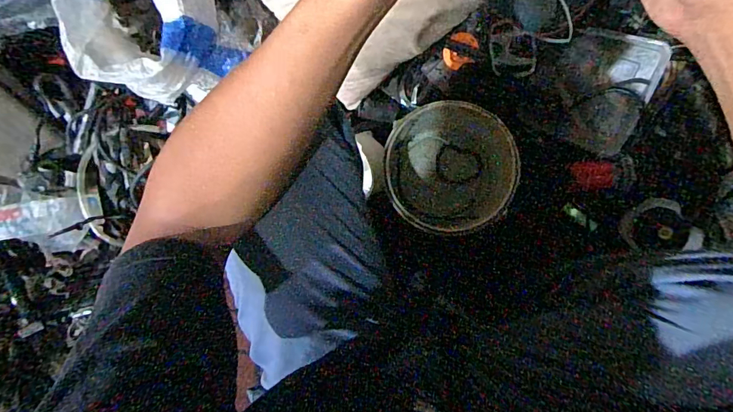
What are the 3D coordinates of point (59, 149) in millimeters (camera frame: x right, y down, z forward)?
(-498, -91, 698)

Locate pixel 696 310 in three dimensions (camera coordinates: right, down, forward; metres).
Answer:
(0.237, 0.075, 0.309)

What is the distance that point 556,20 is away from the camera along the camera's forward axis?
2.143 feet

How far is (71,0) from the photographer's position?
1.980 feet

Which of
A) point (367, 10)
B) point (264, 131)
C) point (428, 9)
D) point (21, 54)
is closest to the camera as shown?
point (367, 10)

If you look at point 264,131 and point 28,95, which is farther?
point 28,95

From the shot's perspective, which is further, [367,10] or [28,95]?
[28,95]

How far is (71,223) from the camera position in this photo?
2.329 ft

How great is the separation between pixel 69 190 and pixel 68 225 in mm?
58

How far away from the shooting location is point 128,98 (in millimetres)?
724

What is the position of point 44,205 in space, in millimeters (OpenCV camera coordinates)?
(-507, 0, 677)

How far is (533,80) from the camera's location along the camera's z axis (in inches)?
27.72

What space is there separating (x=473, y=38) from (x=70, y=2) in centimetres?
59.8

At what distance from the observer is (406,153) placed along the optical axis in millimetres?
761

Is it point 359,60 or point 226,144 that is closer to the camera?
point 226,144

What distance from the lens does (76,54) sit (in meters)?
0.615

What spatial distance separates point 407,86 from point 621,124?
0.338 meters

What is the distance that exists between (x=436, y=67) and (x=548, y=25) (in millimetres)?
181

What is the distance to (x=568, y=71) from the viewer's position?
2.227ft

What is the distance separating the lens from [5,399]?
0.724m

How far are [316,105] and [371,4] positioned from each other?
0.250 ft

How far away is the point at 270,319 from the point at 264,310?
1.3cm

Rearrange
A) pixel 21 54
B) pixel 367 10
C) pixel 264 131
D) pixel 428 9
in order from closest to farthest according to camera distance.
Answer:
pixel 367 10 < pixel 264 131 < pixel 428 9 < pixel 21 54
